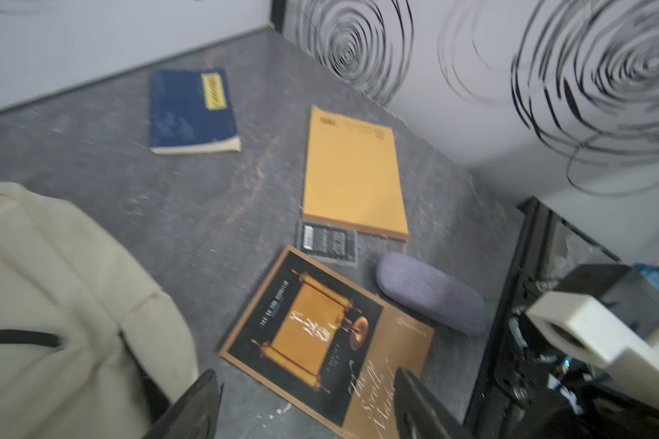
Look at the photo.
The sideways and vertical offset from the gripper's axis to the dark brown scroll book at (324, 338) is 2.0 cm to the right and 15.0 cm down.
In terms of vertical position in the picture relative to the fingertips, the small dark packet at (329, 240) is further up.
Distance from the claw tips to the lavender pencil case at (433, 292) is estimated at 29.2 cm.
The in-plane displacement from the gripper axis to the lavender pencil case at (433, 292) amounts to 16.4 cm to the right and 12.9 cm down.
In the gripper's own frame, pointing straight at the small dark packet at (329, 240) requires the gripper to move down.
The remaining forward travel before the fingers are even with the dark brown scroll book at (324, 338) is 15.3 cm.
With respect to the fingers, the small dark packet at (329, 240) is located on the right.
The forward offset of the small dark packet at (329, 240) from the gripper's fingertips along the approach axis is 26.3 cm.
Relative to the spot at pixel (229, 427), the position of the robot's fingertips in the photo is higher.
